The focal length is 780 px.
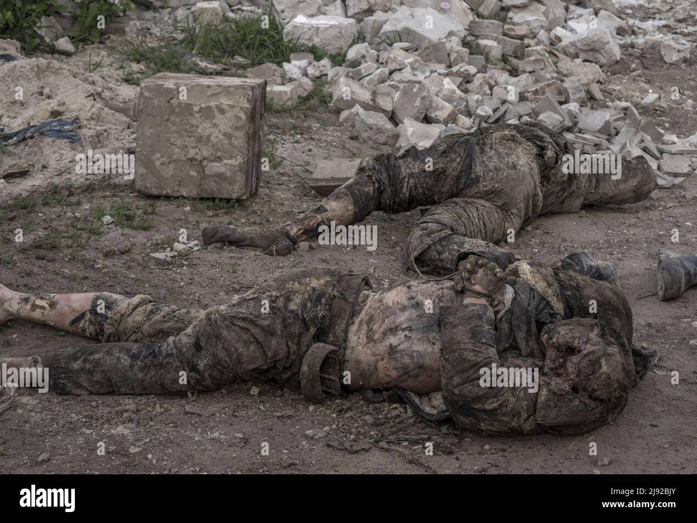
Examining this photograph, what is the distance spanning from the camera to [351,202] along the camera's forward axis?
4.92 m

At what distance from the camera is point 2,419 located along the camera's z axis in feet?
10.5

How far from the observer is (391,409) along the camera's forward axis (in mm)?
3311

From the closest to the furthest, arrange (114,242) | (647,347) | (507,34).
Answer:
(647,347) → (114,242) → (507,34)

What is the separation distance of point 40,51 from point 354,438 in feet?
18.8

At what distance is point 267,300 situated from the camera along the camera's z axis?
3.25 meters

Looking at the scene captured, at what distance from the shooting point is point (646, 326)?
4.08 metres

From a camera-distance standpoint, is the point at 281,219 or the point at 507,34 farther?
the point at 507,34

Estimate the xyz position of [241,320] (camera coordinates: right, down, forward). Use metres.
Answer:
(-0.45, 0.25, 3.23)

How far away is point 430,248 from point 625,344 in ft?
5.13

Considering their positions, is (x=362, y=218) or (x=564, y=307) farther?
(x=362, y=218)

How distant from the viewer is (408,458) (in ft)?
9.85

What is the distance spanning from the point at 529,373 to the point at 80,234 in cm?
296

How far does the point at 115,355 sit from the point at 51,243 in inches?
59.6

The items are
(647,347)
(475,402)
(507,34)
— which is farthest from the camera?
(507,34)

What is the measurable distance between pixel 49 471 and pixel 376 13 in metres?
6.62

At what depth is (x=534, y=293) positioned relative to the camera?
128 inches

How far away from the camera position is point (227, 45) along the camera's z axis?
7.63 m

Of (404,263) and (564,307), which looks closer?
(564,307)

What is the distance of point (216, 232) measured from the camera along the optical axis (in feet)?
15.4

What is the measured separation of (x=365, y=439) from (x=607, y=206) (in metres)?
3.54

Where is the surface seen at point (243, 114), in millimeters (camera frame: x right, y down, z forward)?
(-691, -970, 5105)

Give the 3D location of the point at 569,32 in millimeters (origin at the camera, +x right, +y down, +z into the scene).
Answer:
(2508, -2598, 8807)
